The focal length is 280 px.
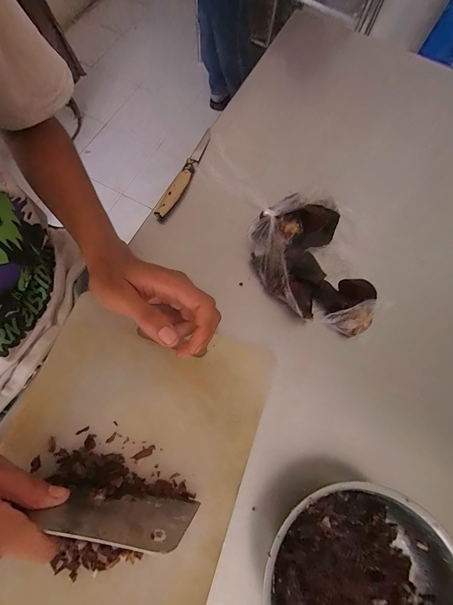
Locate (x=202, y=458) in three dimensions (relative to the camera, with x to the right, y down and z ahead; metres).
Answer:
(-0.023, 0.150, 0.269)

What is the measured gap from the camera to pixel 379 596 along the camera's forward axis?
8.93 inches

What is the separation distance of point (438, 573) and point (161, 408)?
0.901 feet

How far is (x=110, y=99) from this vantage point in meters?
1.356

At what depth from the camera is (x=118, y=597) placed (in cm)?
24.0

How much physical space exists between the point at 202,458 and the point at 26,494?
141 mm

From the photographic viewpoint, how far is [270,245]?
32.2 centimetres

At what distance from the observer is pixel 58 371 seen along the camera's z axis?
0.284 metres

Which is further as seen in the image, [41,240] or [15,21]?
[41,240]

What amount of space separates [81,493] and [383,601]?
0.265m

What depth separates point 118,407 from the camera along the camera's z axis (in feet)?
0.920

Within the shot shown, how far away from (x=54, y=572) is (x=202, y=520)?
13.2 centimetres

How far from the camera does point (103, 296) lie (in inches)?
9.80

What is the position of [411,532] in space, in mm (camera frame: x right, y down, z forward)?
(166, 206, 251)

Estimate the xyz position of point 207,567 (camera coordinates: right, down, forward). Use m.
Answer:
(-0.016, 0.231, 0.244)

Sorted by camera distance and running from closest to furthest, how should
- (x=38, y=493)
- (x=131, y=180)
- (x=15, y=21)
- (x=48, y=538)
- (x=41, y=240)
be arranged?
1. (x=48, y=538)
2. (x=38, y=493)
3. (x=15, y=21)
4. (x=41, y=240)
5. (x=131, y=180)

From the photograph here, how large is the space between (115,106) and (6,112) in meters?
1.336

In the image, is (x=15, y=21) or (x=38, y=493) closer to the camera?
(x=38, y=493)

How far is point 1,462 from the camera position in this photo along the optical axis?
0.710ft

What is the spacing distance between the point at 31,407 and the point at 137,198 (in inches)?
48.96

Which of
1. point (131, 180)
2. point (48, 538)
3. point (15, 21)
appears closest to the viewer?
point (48, 538)

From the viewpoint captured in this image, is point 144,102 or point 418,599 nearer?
point 418,599

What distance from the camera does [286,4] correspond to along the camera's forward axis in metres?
0.994
